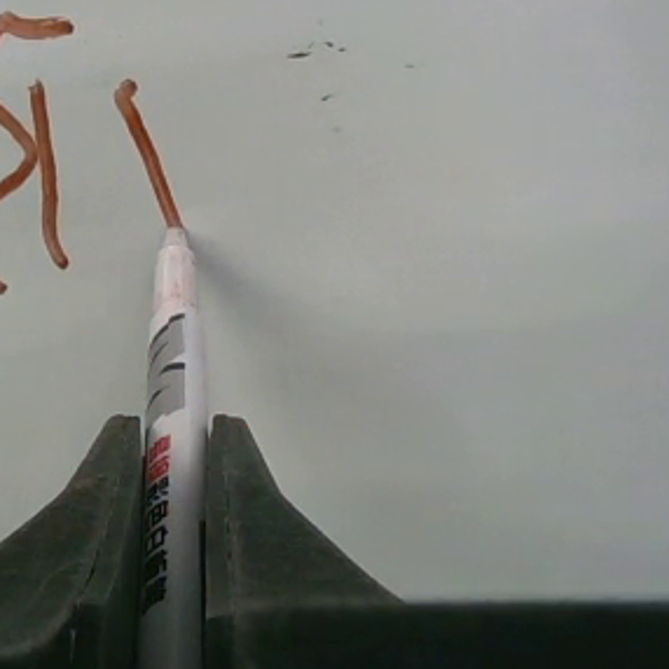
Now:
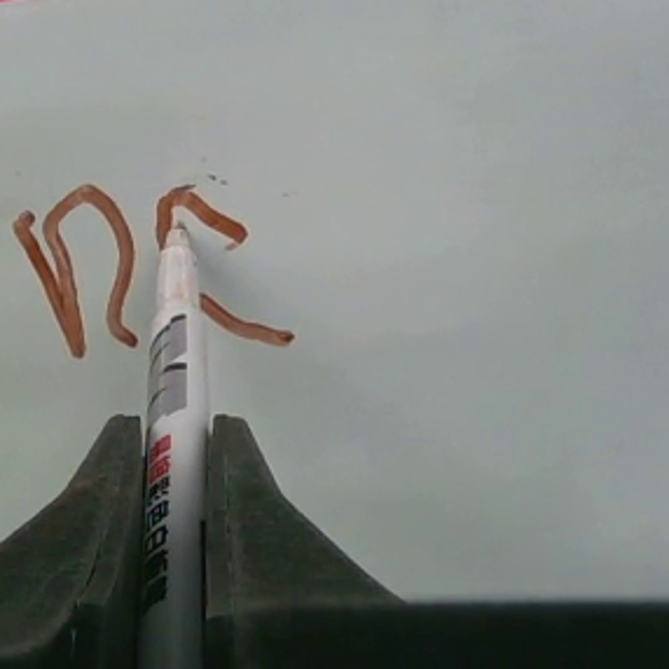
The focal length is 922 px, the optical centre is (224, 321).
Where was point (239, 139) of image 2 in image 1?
out of view
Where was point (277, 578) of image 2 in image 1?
on the gripper
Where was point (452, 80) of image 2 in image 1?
out of view
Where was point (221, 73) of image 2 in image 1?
out of view
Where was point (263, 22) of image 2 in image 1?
out of view
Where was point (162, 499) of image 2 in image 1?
on the gripper
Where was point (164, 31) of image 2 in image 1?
out of view
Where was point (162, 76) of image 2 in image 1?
out of view
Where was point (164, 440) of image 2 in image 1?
on the gripper
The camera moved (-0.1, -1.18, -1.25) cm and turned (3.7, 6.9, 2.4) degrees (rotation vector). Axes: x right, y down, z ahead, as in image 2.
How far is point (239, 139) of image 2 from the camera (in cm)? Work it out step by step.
Same point in image 1: out of view, so can't triangulate
Depth by eye ≈ 18.6 cm
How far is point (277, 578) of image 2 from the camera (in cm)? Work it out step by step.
Same point in image 1: it moves with the camera, so can't triangulate
Depth by eye ≈ 8.4 cm
